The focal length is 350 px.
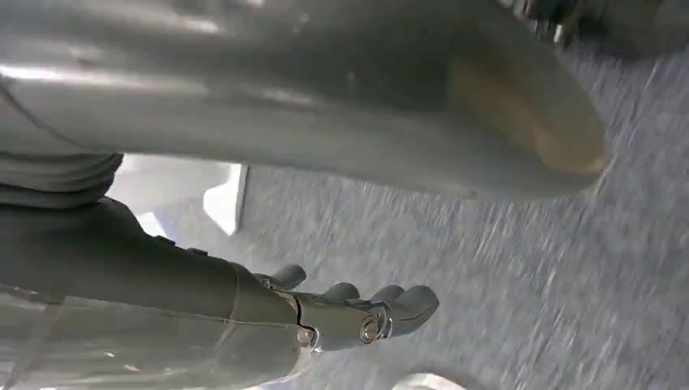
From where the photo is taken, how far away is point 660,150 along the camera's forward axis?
1.320ft

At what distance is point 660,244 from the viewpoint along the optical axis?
0.407 m

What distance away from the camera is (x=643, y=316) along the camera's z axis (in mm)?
422

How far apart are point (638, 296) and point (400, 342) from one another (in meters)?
0.393

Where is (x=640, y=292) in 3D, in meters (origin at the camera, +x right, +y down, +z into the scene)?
(0.358, 0.116, 0.422)

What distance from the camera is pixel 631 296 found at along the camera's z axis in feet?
1.404

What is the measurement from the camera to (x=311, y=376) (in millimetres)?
889

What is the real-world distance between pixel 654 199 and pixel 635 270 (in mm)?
89

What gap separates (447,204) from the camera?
0.600 metres

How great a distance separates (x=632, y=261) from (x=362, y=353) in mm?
524

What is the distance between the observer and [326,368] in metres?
0.847

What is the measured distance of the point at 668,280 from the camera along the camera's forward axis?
1.327 feet

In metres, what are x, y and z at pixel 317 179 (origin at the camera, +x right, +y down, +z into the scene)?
(-0.066, -0.042, 0.838)

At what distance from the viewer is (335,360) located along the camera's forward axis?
82.0cm

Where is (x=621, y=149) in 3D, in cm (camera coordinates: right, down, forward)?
(34.0, -5.9, 42.7)
